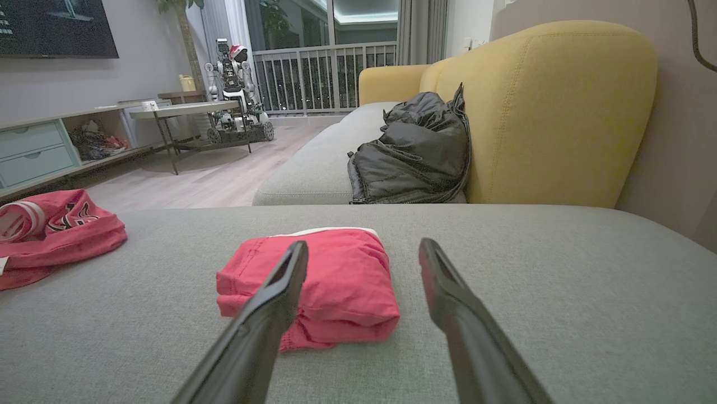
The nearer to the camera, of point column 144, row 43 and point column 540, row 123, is point column 540, row 123.
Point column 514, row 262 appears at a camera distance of 12.8 inches.
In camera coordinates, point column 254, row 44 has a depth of 146.5 inches.
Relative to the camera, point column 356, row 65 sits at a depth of 141.6 inches.
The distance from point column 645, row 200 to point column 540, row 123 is 10.1 inches.
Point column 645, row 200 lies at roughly 20.9 inches from the camera.
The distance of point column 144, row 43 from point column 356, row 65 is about 89.7 inches.
